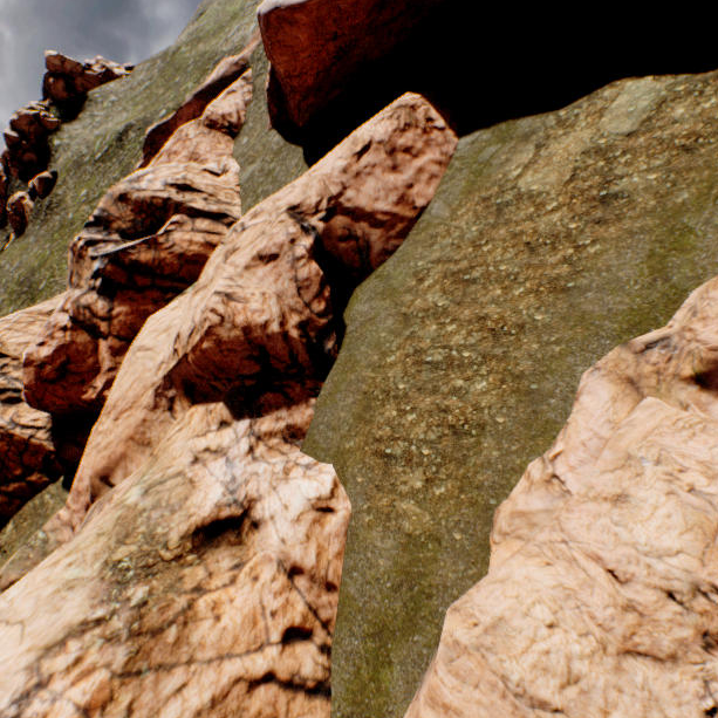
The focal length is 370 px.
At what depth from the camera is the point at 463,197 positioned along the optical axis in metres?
13.5

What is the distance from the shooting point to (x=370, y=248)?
47.7 ft

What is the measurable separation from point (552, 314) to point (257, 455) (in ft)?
31.8

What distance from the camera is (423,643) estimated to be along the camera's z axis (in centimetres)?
854

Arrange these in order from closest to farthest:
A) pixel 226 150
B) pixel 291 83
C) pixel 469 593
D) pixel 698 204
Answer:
pixel 469 593
pixel 698 204
pixel 291 83
pixel 226 150

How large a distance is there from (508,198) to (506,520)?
9.90 meters

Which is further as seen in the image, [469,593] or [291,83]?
[291,83]

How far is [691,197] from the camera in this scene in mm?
9021

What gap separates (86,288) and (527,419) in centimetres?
2350

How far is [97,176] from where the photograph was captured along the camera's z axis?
4681 centimetres

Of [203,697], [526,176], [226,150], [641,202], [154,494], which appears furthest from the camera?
[226,150]

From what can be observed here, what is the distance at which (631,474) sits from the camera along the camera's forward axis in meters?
6.20

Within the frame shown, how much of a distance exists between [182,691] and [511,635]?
280 inches

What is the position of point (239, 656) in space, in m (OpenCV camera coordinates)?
(-2.80, 6.99, 8.97)

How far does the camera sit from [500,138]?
13.5 metres

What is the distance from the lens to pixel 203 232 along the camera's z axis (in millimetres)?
22020

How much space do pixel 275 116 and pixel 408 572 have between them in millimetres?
28401

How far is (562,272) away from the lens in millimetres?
10178

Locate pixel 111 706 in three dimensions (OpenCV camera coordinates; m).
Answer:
(-4.91, 6.92, 7.65)

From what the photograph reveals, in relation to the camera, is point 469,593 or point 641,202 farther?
point 641,202

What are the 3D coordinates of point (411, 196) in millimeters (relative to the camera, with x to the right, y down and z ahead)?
(2072, -6353, 14492)

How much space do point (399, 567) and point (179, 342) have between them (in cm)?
1109

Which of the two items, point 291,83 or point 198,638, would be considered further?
point 291,83
